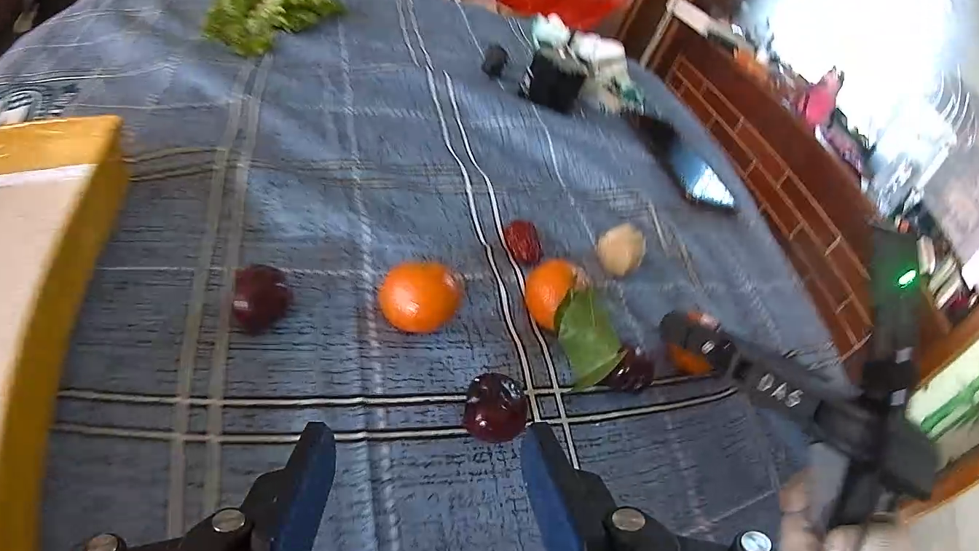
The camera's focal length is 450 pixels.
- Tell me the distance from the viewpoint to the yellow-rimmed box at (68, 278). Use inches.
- 5.8in.
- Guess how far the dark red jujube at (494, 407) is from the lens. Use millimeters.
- 175mm.
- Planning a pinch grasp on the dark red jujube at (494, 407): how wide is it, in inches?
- 1.1in.
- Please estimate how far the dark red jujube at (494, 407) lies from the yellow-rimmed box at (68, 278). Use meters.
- 0.193m.
